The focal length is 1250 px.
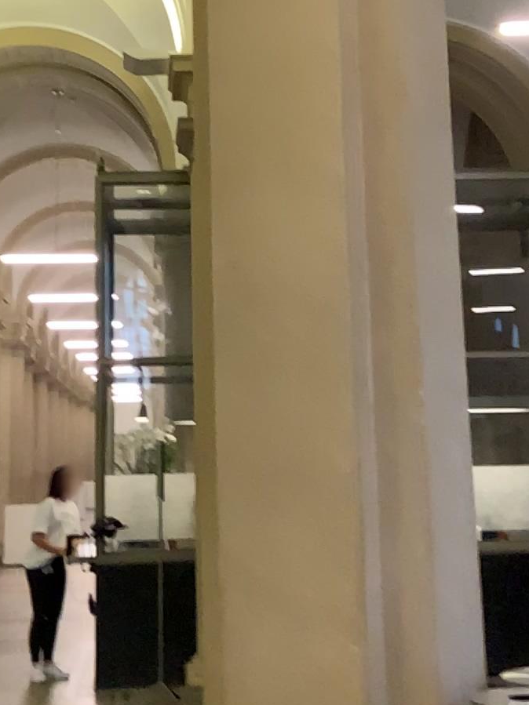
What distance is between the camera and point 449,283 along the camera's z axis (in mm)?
4758

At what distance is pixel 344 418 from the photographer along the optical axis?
4.32 meters

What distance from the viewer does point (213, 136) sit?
184 inches

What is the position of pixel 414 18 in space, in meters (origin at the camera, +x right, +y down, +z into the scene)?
(0.59, -1.32, 4.86)

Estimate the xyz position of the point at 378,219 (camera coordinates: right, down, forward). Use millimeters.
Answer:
(420, -489, 4575)

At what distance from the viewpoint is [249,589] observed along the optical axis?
14.5ft

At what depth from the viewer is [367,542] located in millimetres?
4281

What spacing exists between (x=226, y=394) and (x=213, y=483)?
12.7 inches

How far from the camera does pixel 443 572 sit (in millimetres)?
4598

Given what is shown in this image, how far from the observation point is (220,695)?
450 cm

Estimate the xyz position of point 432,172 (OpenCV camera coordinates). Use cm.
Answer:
(64, -69, 476)

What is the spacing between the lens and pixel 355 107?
14.7ft

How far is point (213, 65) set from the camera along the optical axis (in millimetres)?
4655
